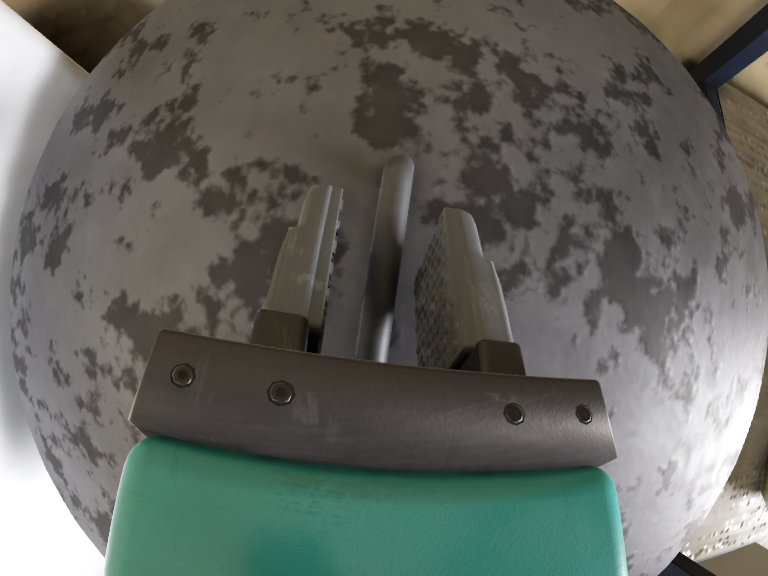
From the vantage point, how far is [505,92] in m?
0.18

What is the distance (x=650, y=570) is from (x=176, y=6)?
22.07 inches

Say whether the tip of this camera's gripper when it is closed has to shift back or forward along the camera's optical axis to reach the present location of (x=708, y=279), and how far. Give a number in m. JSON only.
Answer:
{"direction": "forward", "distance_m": 0.047}

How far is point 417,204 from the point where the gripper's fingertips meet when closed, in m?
0.05

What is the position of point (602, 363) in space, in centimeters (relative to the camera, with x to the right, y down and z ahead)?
(11.3, 3.9, 17.2)

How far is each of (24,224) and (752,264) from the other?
21.99 inches

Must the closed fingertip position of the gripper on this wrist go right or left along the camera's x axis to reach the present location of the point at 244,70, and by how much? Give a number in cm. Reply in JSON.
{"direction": "left", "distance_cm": 8.1}

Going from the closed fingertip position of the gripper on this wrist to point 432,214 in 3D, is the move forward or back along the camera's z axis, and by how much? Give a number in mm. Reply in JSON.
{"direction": "forward", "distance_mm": 45}

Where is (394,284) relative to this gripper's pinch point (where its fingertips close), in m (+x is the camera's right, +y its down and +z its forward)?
(0.004, 0.015, 0.006)

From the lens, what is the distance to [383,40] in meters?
0.19

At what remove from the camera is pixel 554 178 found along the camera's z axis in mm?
178

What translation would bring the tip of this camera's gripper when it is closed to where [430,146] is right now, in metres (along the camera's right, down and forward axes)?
(0.024, -0.053, 0.049)

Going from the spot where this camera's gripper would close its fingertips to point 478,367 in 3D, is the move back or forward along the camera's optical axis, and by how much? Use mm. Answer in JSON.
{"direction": "back", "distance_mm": 49}

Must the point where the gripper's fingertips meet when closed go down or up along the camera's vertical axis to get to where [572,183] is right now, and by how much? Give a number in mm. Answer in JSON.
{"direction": "up", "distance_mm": 38}

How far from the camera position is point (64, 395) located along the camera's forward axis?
184 mm

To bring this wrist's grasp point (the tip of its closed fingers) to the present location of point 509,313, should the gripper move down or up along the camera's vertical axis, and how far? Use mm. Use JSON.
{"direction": "down", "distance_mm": 29}

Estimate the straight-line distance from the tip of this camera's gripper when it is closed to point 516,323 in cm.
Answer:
8.3

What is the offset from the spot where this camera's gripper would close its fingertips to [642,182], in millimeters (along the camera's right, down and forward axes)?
(150, -44, 50)

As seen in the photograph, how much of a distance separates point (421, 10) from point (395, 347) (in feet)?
0.65

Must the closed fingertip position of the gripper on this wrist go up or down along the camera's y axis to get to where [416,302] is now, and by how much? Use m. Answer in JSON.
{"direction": "down", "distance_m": 0.022}
